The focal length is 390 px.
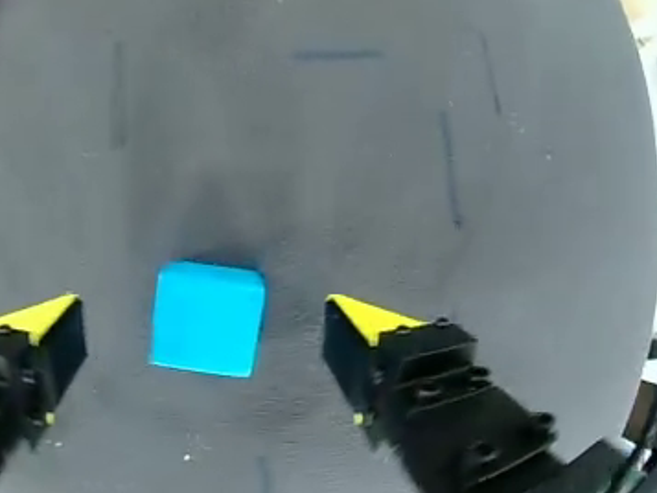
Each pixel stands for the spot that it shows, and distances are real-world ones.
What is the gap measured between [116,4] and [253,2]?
0.184ft

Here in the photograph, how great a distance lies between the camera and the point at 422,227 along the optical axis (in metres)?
0.154

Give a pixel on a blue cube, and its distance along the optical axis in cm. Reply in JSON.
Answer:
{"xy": [210, 317], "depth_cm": 10.6}

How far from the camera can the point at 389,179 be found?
14.8 cm

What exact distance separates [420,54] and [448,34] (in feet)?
0.068

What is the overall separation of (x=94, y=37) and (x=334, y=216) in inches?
4.57

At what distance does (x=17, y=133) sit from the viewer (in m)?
0.108

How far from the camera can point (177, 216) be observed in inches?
5.08

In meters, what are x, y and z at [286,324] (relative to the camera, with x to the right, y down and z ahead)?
(-0.015, 0.029, 0.143)

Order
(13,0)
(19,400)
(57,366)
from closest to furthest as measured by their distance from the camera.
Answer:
(19,400) → (57,366) → (13,0)

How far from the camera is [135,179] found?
0.405 ft

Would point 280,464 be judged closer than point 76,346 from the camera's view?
No

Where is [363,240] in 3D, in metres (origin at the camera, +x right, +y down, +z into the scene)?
(0.013, -0.002, 0.148)

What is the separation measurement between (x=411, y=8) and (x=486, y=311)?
5.40 inches

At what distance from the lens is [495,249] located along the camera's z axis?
16.6 centimetres

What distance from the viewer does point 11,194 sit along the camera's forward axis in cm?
11.0

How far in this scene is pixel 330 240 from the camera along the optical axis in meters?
0.144

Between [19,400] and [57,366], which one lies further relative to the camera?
[57,366]
